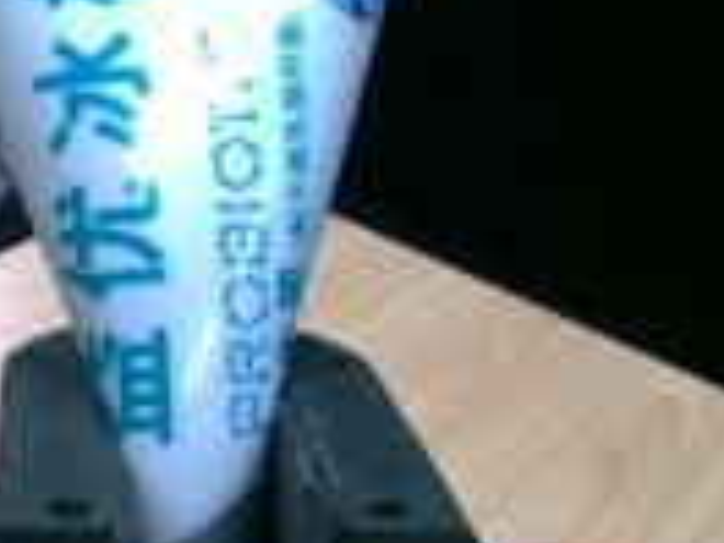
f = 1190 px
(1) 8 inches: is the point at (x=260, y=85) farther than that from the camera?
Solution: No
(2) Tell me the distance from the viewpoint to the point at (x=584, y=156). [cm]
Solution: ~90.7 centimeters
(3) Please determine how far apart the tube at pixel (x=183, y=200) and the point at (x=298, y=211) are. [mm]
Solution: ~9 millimeters
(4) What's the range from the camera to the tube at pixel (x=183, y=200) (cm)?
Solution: ~8.3 centimeters
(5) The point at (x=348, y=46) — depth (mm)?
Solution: ~86 millimeters
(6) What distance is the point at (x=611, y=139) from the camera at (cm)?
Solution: ~89.1 centimeters
